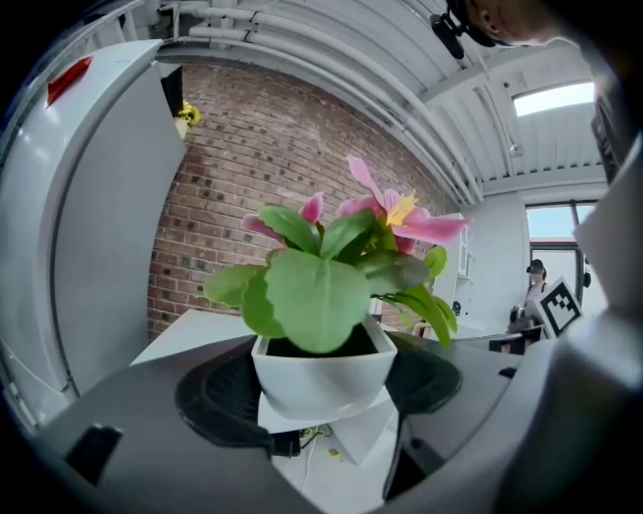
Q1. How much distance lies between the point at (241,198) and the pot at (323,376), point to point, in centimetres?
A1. 84.8 cm

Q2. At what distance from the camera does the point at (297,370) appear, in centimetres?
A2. 6.0 cm

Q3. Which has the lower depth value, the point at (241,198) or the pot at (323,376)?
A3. The pot at (323,376)

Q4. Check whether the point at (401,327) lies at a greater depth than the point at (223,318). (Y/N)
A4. Y

